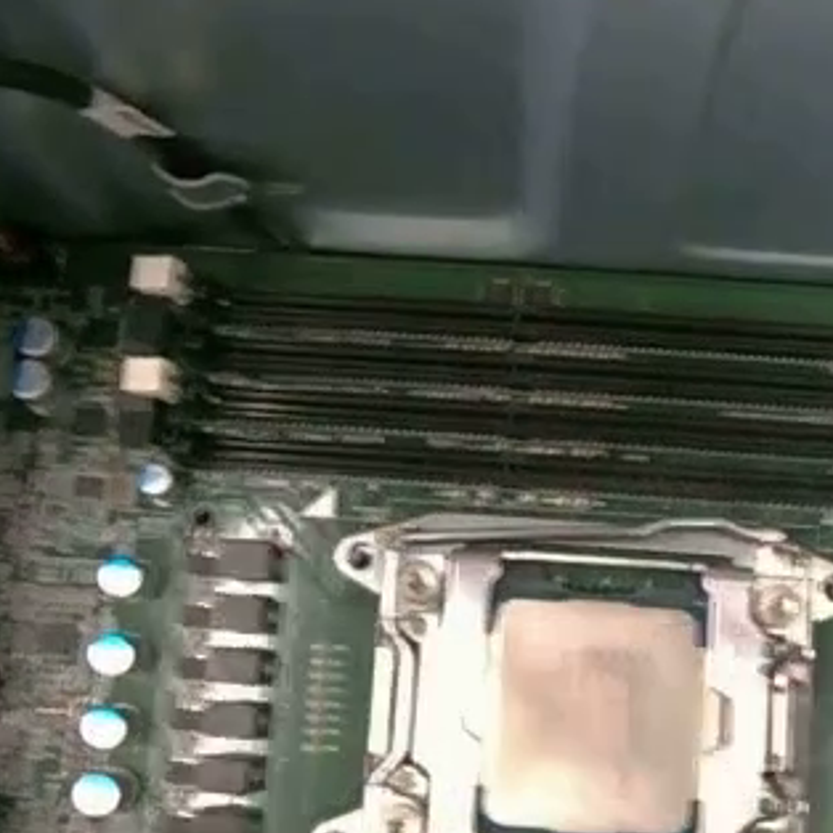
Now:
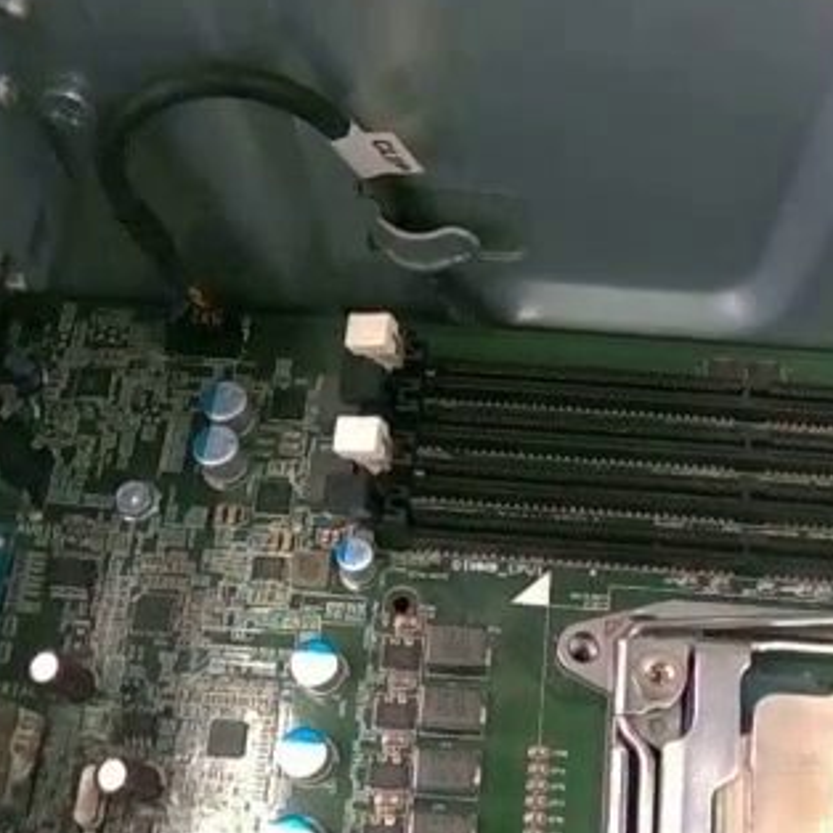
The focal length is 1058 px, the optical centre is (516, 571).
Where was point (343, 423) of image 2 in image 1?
[129, 364]
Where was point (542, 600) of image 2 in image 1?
[327, 513]
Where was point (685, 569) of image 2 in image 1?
[457, 483]
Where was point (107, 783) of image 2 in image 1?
out of view
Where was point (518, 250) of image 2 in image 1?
[300, 185]
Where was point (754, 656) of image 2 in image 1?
[506, 564]
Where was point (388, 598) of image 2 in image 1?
[192, 513]
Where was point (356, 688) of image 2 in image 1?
[165, 593]
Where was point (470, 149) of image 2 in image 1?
[216, 112]
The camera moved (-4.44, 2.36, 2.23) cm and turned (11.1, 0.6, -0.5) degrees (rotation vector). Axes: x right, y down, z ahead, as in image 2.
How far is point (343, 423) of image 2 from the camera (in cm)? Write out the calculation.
In image 1: (129, 364)
Lens distortion: small
Corrected for the turn = (129, 364) rotated by (-11.1, -0.6, 0.5) degrees = (125, 568)
Shift in x = 125 - 343 = -218 px
Pixels from centre = 125 - 516 = -391 px
Depth = (focal length * move right - pixels from centre * move ahead) / shift = (1058 * (-4.44) - (-391) * 2.23) / (-218) = (-4697.52 - (-871.93)) / (-218) = -3825.59 / (-218) = 17.5 cm
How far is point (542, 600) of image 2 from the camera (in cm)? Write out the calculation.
In image 1: (327, 513)
Lens distortion: small
Corrected for the turn = (327, 513) rotated by (-11.1, -0.6, 0.5) degrees = (314, 717)
Shift in x = 314 - 542 = -228 px
Pixels from centre = 314 - 516 = -202 px
Depth = (focal length * move right - pixels from centre * move ahead) / shift = (1058 * (-4.44) - (-202) * 2.23) / (-228) = (-4697.52 - (-450.46)) / (-228) = -4247.06 / (-228) = 18.6 cm
